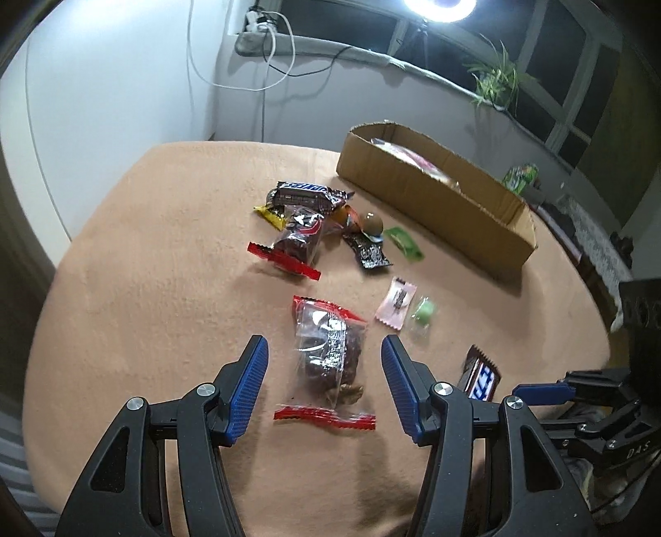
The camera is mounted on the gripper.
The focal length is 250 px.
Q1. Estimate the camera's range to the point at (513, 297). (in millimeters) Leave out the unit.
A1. 240

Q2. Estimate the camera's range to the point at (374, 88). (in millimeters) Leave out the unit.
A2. 585

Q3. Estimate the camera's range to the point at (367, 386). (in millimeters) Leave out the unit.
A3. 146

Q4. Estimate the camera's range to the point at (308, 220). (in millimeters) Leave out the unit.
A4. 184

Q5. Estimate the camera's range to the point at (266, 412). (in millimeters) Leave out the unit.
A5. 124

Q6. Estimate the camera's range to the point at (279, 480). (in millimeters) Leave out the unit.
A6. 100

